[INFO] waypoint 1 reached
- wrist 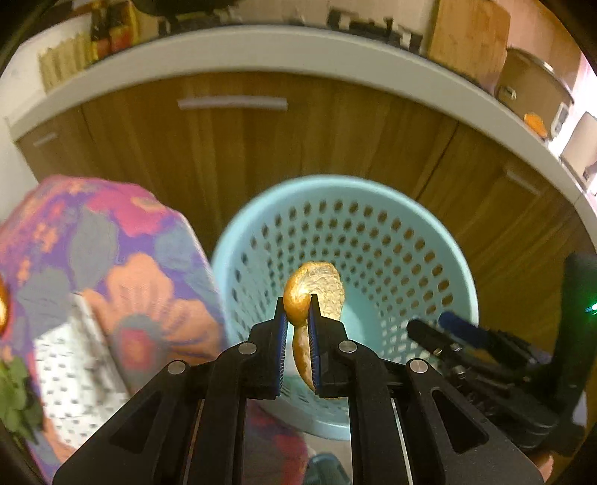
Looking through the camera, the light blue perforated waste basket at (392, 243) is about 11.8 in away.
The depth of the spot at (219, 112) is 9.8 in.
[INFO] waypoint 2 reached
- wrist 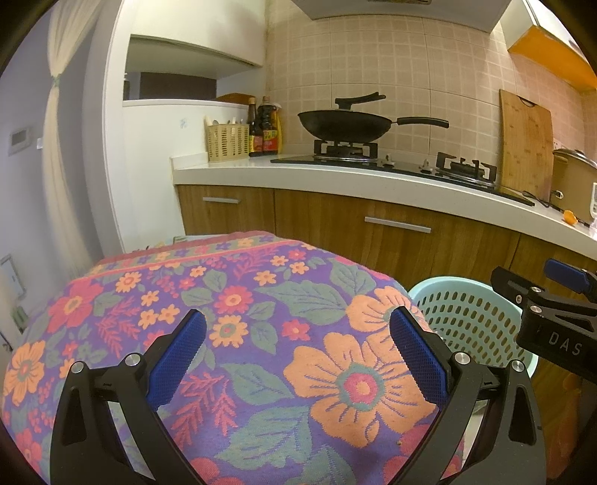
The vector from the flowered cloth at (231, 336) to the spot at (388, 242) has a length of 15.3 in.
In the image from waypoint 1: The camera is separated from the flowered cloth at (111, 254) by 4.3 in.
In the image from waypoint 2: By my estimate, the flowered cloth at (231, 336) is 8.2 in from the camera.
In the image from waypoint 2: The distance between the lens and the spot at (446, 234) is 16.1 in.
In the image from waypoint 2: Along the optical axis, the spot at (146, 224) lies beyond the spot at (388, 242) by 5.5 in.
